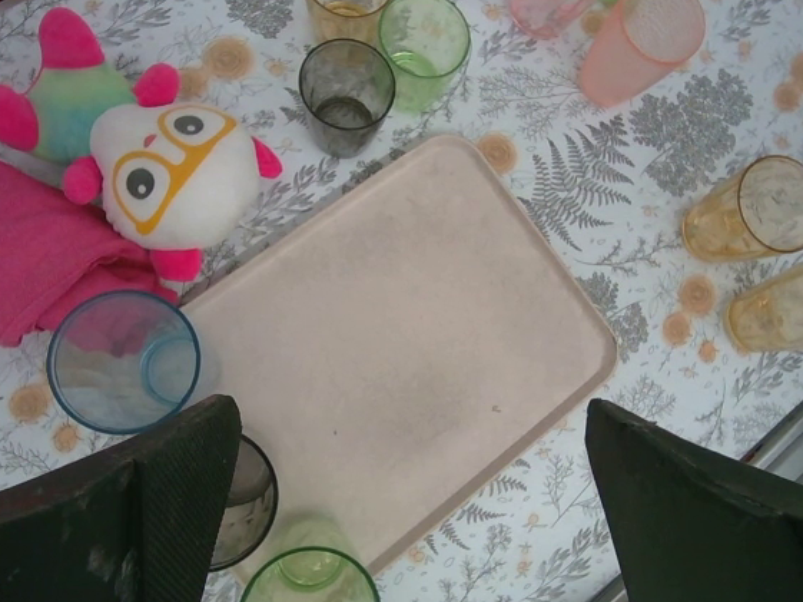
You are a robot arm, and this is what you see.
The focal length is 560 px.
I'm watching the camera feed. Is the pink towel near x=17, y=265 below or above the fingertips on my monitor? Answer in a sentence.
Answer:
The pink towel near x=17, y=265 appears above the fingertips in the photo.
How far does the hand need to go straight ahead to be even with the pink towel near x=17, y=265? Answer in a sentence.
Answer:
The axial distance from the jaws to the pink towel near x=17, y=265 is 7.7 in.
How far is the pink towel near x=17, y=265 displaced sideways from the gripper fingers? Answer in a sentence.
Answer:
The horizontal offset in the image from the tool tip to the pink towel near x=17, y=265 is 10.6 in to the left.
